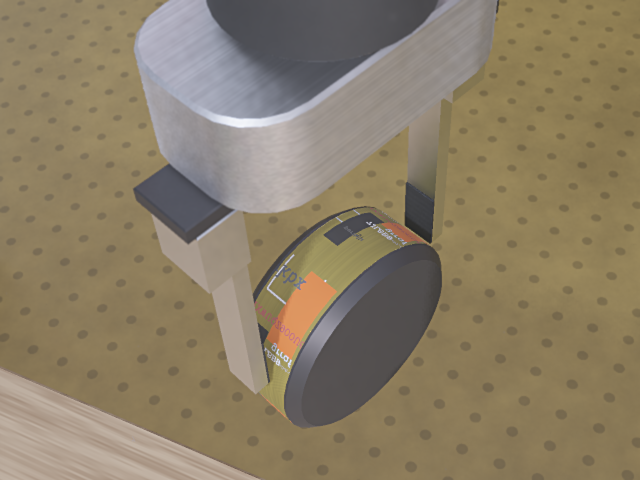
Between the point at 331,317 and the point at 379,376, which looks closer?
the point at 331,317

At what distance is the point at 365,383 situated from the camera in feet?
1.287

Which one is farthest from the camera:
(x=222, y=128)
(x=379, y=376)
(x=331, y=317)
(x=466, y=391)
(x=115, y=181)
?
(x=115, y=181)

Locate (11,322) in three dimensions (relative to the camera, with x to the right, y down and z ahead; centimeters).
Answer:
(-46.0, 12.3, 148.5)

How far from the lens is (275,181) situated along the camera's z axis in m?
0.250

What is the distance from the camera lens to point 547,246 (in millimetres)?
1539

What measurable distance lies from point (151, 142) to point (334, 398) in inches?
54.93

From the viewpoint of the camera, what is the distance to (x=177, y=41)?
252mm

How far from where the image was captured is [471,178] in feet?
5.374

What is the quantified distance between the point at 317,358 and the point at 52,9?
178.5 centimetres

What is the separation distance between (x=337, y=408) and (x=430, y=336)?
3.505 feet

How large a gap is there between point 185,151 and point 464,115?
1517 mm

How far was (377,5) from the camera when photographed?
0.231m

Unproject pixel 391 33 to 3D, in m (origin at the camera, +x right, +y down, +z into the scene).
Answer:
(0.017, -0.050, 0.240)

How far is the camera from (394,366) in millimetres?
405

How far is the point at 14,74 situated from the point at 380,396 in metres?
0.961

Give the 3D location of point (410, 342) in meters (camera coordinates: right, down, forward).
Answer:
(0.037, 0.041, 0.403)

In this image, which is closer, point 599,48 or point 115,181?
point 115,181

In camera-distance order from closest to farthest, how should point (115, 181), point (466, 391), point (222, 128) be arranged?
1. point (222, 128)
2. point (466, 391)
3. point (115, 181)

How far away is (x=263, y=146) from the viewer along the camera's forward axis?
0.240 meters

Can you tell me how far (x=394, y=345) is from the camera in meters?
0.392
